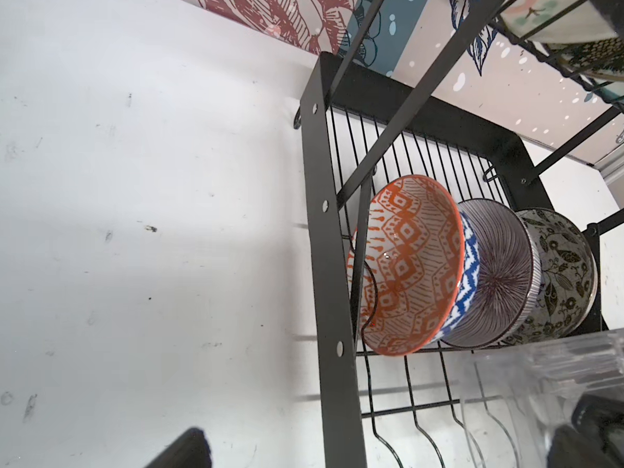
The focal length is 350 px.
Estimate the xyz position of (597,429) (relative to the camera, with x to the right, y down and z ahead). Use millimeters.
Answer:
(126, 81, 134)

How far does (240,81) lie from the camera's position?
1.217 ft

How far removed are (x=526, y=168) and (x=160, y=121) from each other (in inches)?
15.51

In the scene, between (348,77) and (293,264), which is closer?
(293,264)

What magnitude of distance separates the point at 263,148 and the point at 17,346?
0.21m

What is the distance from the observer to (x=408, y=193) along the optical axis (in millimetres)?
257

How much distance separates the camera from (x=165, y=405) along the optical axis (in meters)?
0.22

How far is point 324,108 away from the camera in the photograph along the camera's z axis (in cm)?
28.2

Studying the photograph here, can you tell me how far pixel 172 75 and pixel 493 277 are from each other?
1.075ft

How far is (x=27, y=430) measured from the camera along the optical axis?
0.20 meters

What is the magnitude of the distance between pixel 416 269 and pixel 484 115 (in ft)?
1.43

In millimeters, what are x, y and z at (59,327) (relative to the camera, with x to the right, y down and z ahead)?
(-134, 48, 221)

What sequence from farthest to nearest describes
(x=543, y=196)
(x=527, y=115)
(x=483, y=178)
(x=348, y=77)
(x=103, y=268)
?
(x=527, y=115)
(x=483, y=178)
(x=543, y=196)
(x=348, y=77)
(x=103, y=268)

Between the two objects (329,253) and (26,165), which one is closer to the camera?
(329,253)

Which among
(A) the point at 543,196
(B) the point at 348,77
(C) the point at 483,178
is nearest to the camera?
(B) the point at 348,77

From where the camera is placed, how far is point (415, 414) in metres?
0.24

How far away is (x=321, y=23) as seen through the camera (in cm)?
45.8

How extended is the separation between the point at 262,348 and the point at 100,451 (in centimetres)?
9.3

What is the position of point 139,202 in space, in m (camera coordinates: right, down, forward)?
(-0.117, -0.020, 0.273)

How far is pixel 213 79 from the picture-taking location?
1.171 ft

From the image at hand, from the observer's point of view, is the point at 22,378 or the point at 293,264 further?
the point at 293,264

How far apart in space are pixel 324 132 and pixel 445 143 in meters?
0.22

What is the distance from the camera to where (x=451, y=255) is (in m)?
0.25
